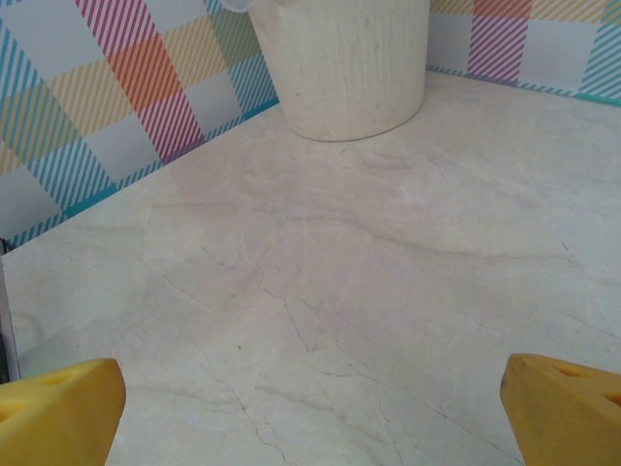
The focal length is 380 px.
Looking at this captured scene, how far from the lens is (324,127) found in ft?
1.760

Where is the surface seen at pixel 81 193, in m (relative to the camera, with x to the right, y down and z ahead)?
(-0.360, -0.065, 0.608)

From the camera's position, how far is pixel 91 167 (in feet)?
1.966

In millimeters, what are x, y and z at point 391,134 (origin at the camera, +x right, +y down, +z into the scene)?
(120, -140, 534)

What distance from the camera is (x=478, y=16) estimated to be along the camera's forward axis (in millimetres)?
580

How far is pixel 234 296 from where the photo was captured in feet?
1.246

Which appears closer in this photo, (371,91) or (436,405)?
(436,405)

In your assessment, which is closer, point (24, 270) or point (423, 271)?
point (423, 271)

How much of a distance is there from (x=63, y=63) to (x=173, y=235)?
0.293m

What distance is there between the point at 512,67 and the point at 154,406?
65.2 cm

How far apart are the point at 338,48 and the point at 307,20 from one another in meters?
0.047

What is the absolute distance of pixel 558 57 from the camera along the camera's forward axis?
0.525 metres

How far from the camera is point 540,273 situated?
324 mm

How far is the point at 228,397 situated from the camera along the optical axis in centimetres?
30.4

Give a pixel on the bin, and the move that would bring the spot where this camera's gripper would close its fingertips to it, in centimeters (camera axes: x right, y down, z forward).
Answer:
(345,68), offset (4.7, -23.8, 37.2)

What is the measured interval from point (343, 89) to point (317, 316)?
29.8 centimetres

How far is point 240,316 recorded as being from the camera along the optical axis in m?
0.361

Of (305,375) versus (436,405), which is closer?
(436,405)
